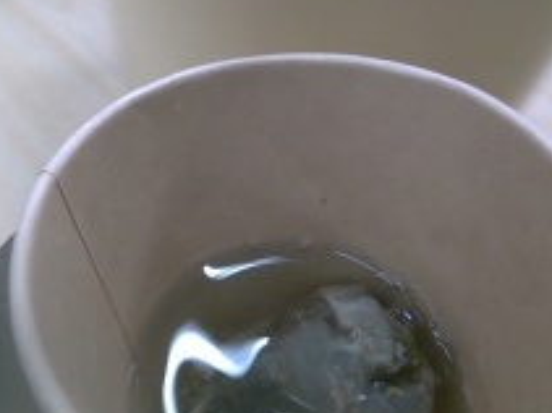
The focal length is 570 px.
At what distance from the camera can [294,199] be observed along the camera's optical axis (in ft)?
0.381

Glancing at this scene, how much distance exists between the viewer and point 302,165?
112 millimetres

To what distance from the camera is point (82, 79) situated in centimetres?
24.1

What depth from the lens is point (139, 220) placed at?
9.7 centimetres

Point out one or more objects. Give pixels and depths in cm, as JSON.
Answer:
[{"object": "soaked tea bag", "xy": [320, 390], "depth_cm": 9.3}]

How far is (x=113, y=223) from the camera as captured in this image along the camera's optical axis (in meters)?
0.092

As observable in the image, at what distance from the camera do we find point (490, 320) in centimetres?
9.4

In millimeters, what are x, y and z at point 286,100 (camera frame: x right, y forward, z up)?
(2, 104, 19)

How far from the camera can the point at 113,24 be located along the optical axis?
10.53 inches

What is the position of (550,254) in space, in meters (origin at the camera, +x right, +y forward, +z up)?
(0.039, 0.084, -0.007)

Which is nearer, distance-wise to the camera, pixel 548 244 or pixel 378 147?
pixel 548 244

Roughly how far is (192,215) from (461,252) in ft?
0.160

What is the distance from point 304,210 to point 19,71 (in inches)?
7.17

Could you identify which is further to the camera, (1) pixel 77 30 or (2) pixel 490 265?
(1) pixel 77 30

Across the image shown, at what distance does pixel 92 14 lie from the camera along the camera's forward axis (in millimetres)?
271

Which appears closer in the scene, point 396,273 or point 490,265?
point 490,265

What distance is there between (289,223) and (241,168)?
0.057 ft

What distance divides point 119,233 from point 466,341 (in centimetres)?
6.1
